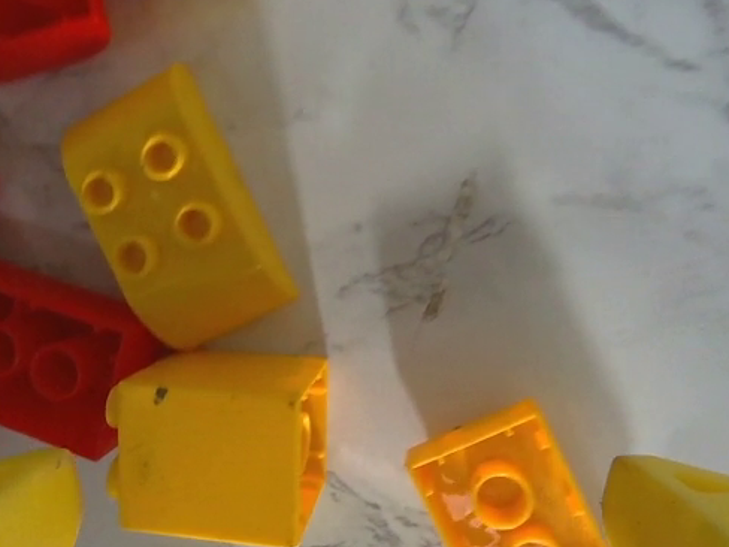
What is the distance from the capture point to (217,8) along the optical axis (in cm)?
14.0

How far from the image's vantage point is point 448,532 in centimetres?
13.2

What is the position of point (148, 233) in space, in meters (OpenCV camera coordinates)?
(-0.047, -0.009, 0.125)

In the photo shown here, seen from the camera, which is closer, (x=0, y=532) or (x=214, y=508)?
(x=0, y=532)

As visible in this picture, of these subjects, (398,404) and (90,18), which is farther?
(398,404)

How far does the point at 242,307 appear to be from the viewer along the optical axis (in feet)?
0.44

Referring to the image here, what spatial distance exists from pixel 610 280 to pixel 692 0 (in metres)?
0.06

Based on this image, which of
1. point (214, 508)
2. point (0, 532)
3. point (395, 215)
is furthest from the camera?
point (395, 215)

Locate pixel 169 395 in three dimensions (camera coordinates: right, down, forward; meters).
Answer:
(-0.039, 0.024, 0.116)

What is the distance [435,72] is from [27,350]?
11.3cm

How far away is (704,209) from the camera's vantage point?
0.432 ft

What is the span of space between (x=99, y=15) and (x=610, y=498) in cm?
13.5

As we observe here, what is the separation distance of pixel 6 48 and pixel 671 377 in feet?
0.54

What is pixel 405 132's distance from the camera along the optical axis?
137mm

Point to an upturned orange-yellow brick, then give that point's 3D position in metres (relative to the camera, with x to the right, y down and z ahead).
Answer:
(511,513), at (0.032, 0.052, 0.131)

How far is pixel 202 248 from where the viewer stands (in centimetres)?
12.5

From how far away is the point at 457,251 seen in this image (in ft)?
0.46

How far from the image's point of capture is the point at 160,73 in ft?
0.43
